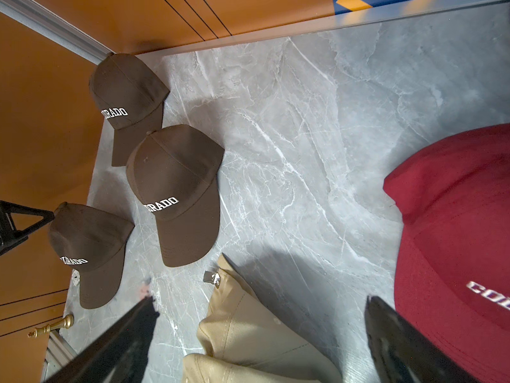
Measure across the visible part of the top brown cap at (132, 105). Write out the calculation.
True span ≈ 13.5 cm
Edge pixels: (103, 114), (166, 96)
Span in pixels = sqrt((166 - 103)^2 + (114 - 96)^2) = 66 px
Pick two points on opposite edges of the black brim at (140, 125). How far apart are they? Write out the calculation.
True span ≈ 16.3 cm
Edge pixels: (112, 155), (162, 103)
Span in pixels = sqrt((162 - 112)^2 + (155 - 103)^2) = 72 px
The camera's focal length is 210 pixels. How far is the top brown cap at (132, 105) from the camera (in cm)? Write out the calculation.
Distance = focal length * true span / span in pixels = 210 * 13.5 / 66 = 43.0 cm
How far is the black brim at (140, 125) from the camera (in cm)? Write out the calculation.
Distance = focal length * true span / span in pixels = 210 * 16.3 / 72 = 47.5 cm
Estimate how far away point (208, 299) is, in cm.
36.9
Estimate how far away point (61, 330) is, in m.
0.575
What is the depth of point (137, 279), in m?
0.462
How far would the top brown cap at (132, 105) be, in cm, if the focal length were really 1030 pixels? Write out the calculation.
Distance = focal length * true span / span in pixels = 1030 * 13.5 / 66 = 210.7 cm
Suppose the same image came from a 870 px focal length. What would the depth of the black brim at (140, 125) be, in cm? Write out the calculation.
Distance = focal length * true span / span in pixels = 870 * 16.3 / 72 = 197.0 cm
